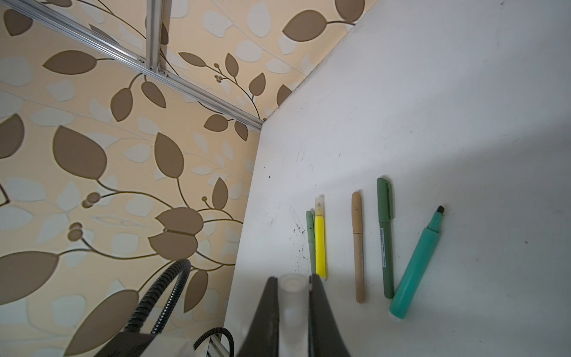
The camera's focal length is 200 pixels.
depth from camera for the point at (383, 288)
About 23.9 centimetres.

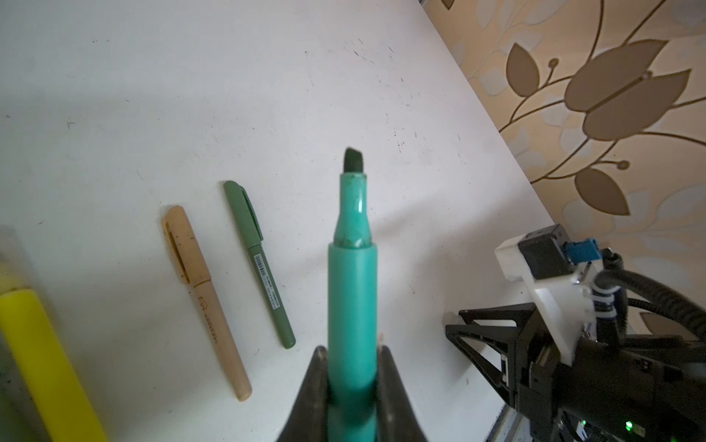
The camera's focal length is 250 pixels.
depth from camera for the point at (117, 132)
About 19.1 centimetres.

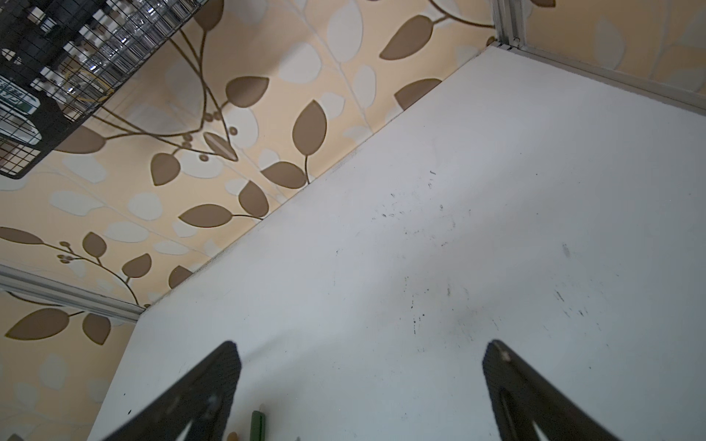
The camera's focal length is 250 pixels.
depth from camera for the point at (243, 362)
About 40.1 centimetres.

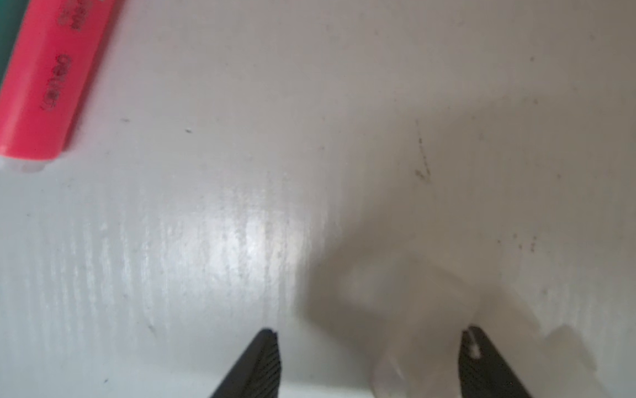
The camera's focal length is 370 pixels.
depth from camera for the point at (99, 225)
About 12.1 centimetres.

